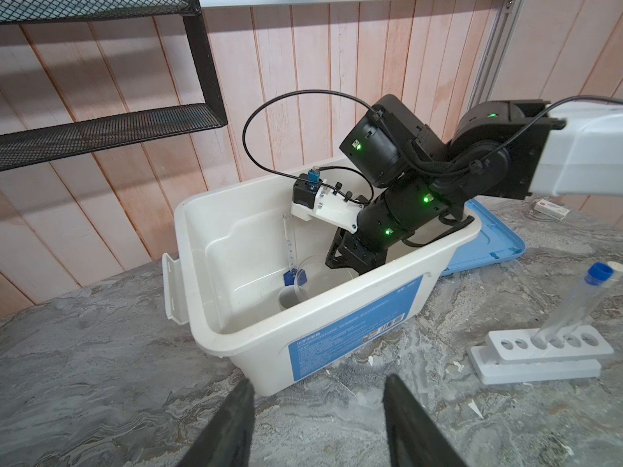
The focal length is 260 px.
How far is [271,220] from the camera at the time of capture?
16.79 inches

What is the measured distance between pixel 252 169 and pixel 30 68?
12.26 inches

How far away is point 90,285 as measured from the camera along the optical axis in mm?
489

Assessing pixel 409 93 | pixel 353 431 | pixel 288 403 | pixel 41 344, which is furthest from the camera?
pixel 409 93

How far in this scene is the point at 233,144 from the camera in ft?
1.647

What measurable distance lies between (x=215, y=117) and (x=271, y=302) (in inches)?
10.63

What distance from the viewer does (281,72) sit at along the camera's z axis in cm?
48.3

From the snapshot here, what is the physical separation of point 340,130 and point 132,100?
0.390 m

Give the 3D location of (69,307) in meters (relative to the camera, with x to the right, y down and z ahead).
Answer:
(-0.414, 0.118, 0.455)

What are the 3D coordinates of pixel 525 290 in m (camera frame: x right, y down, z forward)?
(0.366, 0.090, 0.433)

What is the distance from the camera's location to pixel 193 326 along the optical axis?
0.715 feet

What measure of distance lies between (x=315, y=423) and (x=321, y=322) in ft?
0.455

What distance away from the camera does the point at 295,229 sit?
0.457 metres

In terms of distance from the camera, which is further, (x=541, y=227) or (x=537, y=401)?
(x=541, y=227)

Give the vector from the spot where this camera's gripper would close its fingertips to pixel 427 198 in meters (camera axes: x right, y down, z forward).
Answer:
(0.118, -0.087, 0.174)

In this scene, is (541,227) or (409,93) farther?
(409,93)

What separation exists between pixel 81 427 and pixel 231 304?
217 mm

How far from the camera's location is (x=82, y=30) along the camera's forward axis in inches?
13.51

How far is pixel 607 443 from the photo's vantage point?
27.8 cm

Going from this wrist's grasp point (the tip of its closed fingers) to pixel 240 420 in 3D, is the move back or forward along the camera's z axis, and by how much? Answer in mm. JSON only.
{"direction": "back", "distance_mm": 17}

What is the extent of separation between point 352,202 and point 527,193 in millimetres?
181

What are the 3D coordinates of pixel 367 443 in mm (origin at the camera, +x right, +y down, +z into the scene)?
(64, 225, 292)

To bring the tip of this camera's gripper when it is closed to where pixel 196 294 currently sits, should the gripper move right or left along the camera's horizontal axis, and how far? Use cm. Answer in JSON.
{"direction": "left", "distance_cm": 10.6}

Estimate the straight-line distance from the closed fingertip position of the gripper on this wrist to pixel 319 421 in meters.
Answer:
0.270

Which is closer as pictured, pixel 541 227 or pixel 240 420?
pixel 240 420

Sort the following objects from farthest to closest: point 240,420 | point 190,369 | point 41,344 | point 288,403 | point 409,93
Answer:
point 409,93
point 41,344
point 190,369
point 288,403
point 240,420

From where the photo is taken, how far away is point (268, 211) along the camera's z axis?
1.374 feet
